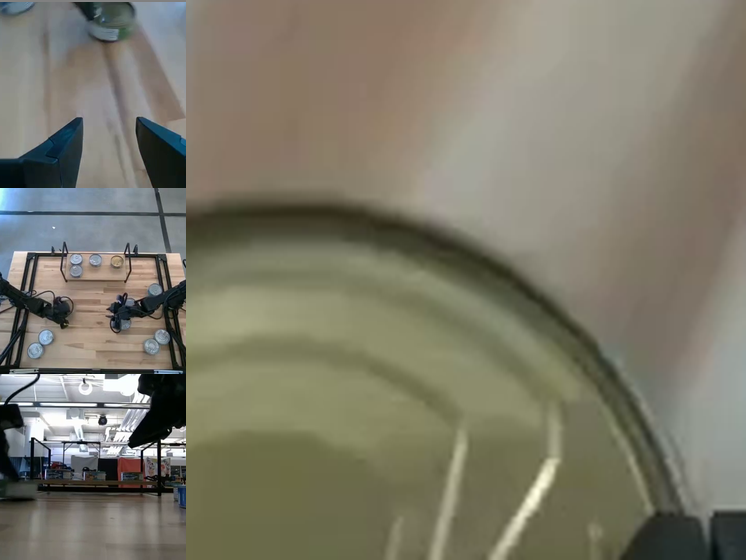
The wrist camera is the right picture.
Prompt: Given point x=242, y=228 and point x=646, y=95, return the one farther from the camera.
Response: point x=646, y=95

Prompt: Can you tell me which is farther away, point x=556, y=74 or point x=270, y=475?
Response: point x=556, y=74

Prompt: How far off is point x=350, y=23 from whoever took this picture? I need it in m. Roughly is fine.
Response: 0.17

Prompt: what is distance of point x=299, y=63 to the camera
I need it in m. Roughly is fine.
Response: 0.17

